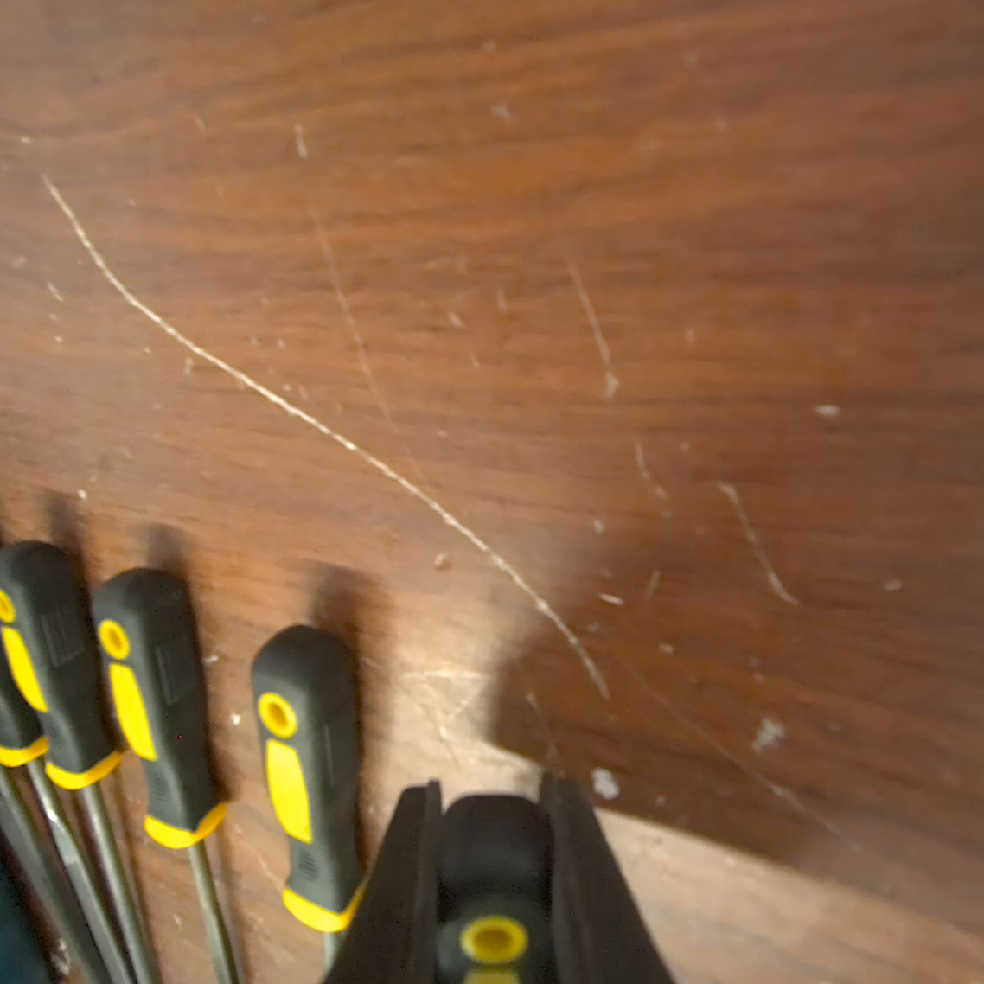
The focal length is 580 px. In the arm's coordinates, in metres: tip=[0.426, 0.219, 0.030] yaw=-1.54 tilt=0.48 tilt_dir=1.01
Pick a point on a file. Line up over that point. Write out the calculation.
File: pixel (494, 872)
Where the gripper would land: (515, 778)
Gap right in the picture ≈ 0.007 m, after correcting for the viewing angle (in raw pixels, the point is left of the landing spot)
Gap up in the picture ≈ 0.011 m, after correcting for the viewing angle (in raw pixels, the point is below the landing spot)
Picture right, in the arm's axes = (cos(yaw), sin(yaw)) = (cos(-1.54), sin(-1.54)) = (0.031, -1.000)
Picture up, in the arm's axes = (-sin(yaw), cos(yaw)) = (1.000, 0.031)
Move = gap right × picture right + gap up × picture up = 0.007 × (0.031, -1.000) + 0.011 × (1.000, 0.031) = (0.011, -0.007) m
Goal = tip + move = (0.426, 0.219) + (0.011, -0.007) = (0.437, 0.212) m
Length of the move = √(0.011² + (-0.007)²) = 0.013 m
Lined up before moving (within 0.02 m)? 0.013 < 0.02, so yes
